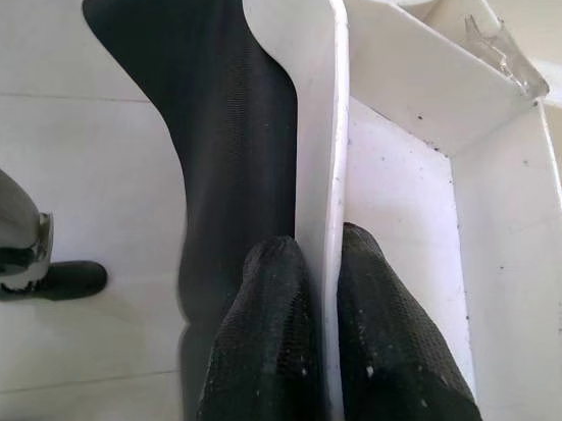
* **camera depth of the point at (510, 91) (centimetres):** 13
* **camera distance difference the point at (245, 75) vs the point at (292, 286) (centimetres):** 7
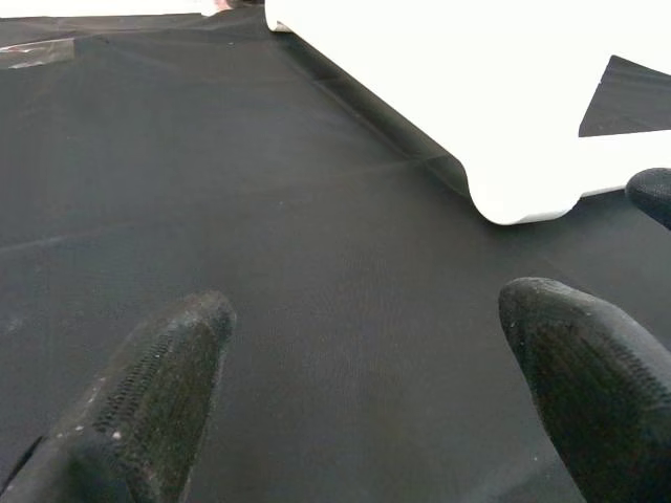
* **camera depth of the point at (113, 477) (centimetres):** 6
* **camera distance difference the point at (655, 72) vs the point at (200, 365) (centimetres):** 57
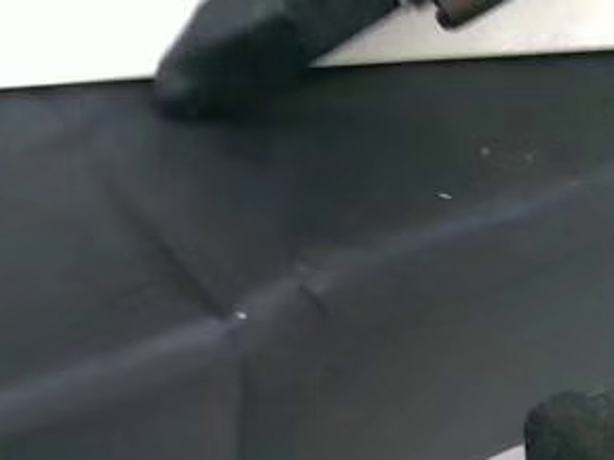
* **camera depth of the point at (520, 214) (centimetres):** 30
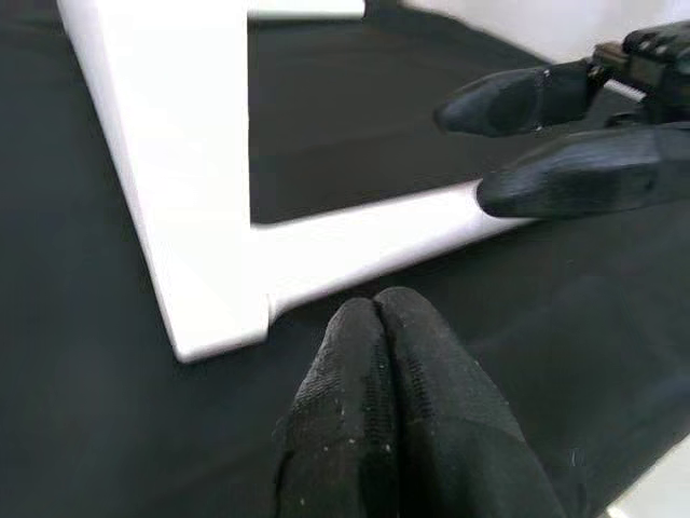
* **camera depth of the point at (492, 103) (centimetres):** 21
